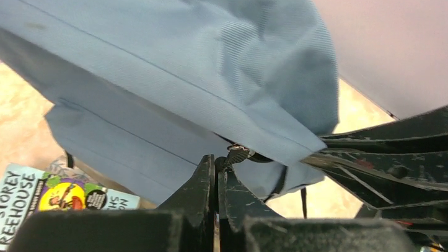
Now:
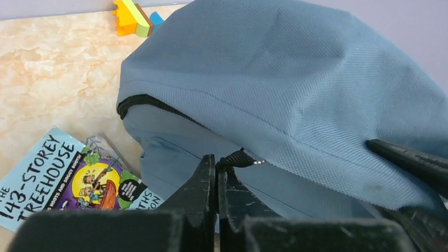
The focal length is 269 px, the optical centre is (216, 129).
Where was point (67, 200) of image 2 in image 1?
hidden
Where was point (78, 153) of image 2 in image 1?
[39, 180]
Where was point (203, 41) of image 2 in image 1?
[9, 44]
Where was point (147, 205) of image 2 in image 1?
[115, 209]
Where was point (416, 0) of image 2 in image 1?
out of view
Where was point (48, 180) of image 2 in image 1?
[16, 212]
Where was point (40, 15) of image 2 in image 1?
out of view
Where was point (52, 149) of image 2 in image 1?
[15, 183]
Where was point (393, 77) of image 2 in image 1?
[155, 11]
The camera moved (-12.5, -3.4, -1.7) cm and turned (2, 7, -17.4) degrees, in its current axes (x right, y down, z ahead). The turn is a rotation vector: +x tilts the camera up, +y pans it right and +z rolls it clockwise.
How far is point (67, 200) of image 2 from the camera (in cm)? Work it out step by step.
Same point in image 1: hidden, so can't triangulate
Estimated depth ≈ 34.2 cm
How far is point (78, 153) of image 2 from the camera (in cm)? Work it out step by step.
Same point in image 1: (39, 180)
Lens distortion: small
Without the rotation = (39, 180) rotated by (-2, -7, 17.4) degrees = (-23, 129)
Parallax in x = -23 − 78 = -101 px
Pixels from centre = -23 − 216 = -239 px
Depth = (focal length × move right − pixels from centre × move ahead) ÷ parallax = (269 × (-12.5) − (-239) × (-1.7)) ÷ (-101) = (-3362.5 − 406.3) ÷ (-101) = -3768.8 ÷ (-101) = 37.3 cm
